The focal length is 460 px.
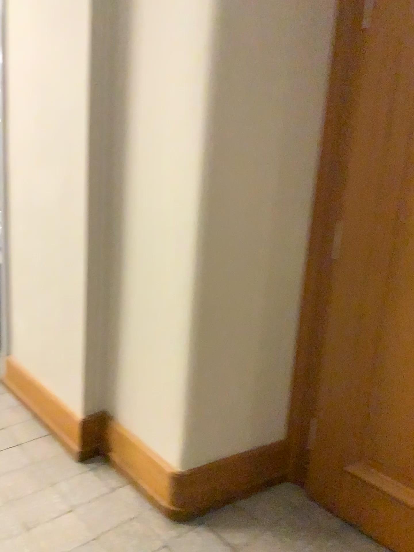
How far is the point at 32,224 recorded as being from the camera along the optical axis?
8.20ft

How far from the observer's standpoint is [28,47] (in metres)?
2.36

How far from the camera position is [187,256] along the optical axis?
181 centimetres

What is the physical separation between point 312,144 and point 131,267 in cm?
97

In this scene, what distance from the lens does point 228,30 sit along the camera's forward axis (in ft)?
5.54

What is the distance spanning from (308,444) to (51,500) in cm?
119

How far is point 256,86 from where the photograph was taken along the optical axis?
1.81 metres

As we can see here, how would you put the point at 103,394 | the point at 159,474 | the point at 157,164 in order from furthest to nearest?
the point at 103,394 > the point at 159,474 > the point at 157,164

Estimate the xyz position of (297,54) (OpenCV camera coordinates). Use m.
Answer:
(0.38, -0.89, 1.88)

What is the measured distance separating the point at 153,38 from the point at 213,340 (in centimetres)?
125

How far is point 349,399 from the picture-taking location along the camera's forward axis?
6.36 feet

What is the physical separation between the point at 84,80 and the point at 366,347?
167 cm

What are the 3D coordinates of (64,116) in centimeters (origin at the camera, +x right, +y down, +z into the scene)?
(-65, -71, 212)

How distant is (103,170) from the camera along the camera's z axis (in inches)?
84.6

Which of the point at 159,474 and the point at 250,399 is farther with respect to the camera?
the point at 250,399

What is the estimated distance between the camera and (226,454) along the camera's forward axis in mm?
2125

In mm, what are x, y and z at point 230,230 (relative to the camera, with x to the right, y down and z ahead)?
(101, -161, 1880)

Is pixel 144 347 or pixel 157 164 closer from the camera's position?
pixel 157 164

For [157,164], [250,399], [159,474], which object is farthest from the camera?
[250,399]

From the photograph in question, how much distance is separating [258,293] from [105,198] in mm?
849

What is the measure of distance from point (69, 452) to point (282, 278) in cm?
141

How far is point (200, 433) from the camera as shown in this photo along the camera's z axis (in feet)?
6.62
